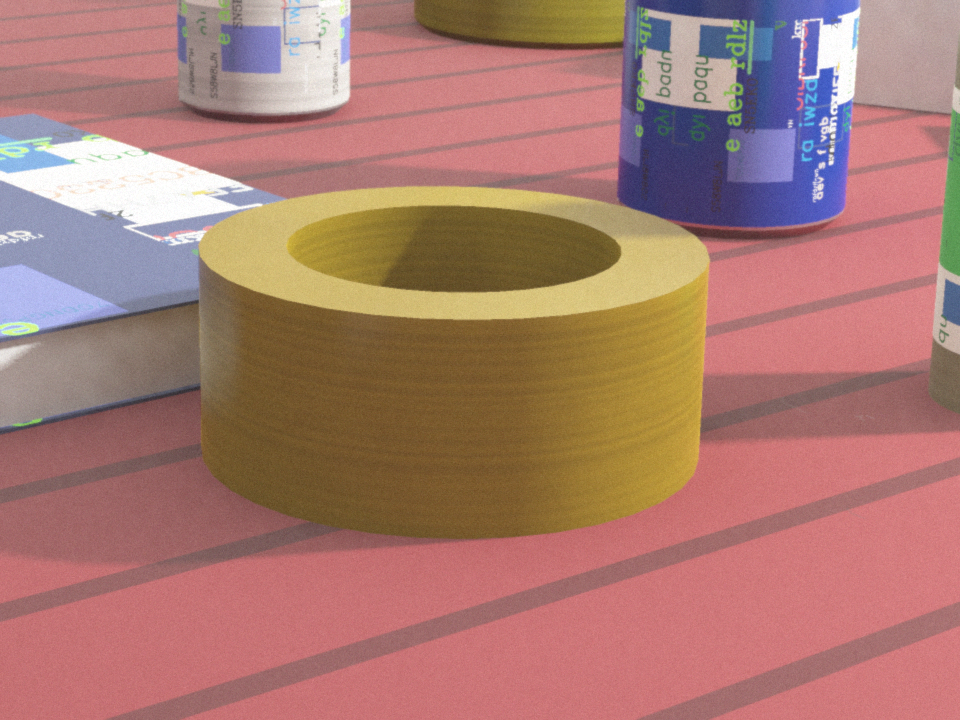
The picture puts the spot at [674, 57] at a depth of 71.2 centimetres.
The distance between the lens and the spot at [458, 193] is 57.2 centimetres.
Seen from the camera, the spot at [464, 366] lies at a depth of 47.2 centimetres.
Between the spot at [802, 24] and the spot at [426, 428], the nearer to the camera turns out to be the spot at [426, 428].
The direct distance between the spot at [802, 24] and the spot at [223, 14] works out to 24.9 centimetres.
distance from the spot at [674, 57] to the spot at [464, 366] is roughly 26.5 centimetres
